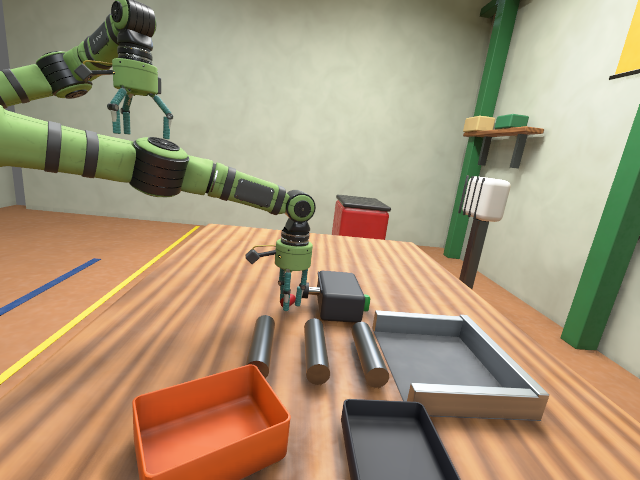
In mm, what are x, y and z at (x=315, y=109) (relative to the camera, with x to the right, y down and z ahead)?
(-62, -1799, 4528)

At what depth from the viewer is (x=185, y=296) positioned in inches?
31.44

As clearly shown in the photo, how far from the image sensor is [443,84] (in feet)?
14.953

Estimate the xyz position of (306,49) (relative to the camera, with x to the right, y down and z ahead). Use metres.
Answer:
(-0.178, -2.509, 4.326)

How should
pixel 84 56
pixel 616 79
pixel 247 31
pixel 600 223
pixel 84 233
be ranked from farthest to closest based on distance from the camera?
pixel 247 31
pixel 84 233
pixel 616 79
pixel 600 223
pixel 84 56

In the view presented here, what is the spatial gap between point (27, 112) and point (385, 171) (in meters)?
4.859

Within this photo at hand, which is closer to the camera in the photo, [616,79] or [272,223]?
[616,79]

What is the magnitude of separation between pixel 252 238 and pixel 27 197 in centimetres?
500.1

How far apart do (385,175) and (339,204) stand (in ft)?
4.975

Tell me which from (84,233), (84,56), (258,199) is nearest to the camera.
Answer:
(258,199)

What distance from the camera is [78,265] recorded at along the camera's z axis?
296.4cm

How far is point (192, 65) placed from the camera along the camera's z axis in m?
4.283

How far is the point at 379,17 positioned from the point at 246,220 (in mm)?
3264

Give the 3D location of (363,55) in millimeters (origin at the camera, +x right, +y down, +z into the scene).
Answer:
(582, -2467, 4392)

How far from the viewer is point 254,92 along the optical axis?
14.497 ft

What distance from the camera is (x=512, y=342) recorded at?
2.502 feet

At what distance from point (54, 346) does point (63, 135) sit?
194.7 centimetres

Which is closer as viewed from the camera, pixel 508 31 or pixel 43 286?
pixel 43 286

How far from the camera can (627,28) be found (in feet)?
8.289

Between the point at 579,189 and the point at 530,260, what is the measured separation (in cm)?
81.3

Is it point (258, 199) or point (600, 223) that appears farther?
point (600, 223)

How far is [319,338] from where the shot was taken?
23.95 inches

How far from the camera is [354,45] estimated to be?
4.352 meters
